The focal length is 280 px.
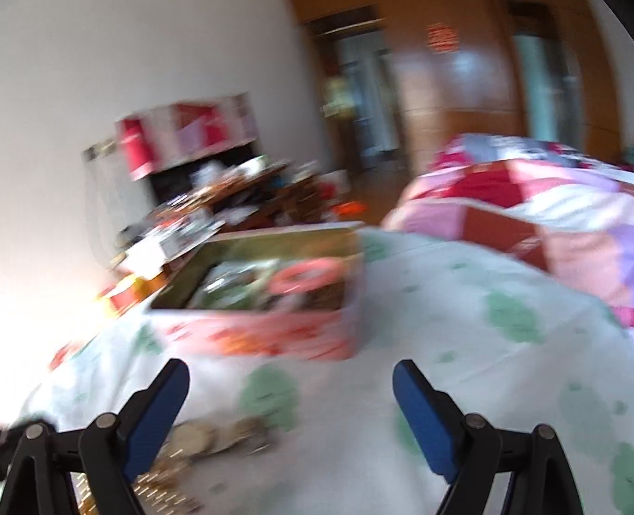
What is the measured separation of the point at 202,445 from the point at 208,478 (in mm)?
24

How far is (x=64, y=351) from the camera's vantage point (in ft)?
2.92

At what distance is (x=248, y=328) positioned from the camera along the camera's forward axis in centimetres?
21.2

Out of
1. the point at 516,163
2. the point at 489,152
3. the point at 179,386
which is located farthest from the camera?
the point at 489,152

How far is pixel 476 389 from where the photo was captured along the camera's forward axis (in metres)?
0.15

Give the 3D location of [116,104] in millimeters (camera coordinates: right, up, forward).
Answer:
(-1076, 901, 1114)

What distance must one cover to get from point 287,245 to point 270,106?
2.26 metres

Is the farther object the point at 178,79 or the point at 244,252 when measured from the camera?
the point at 178,79

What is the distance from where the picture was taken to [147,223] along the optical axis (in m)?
1.38

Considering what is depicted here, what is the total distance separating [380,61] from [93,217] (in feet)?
12.71

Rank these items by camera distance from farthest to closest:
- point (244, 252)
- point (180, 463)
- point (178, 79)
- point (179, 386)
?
point (178, 79) → point (244, 252) → point (180, 463) → point (179, 386)

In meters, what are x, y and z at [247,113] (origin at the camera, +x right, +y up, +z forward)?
(-0.458, 1.027, 1.775)

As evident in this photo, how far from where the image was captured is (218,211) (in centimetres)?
147.4

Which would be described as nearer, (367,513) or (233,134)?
(367,513)

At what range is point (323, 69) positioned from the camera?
2737 mm

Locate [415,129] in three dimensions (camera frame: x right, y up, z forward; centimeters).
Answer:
(106.6, 136.2, 266.3)

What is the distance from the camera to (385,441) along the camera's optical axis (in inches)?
5.49

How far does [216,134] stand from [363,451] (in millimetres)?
1793

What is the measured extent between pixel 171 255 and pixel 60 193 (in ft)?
2.42

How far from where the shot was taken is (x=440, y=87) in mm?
2269

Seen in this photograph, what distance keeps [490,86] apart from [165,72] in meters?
2.75

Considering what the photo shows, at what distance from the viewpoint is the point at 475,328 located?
200 mm
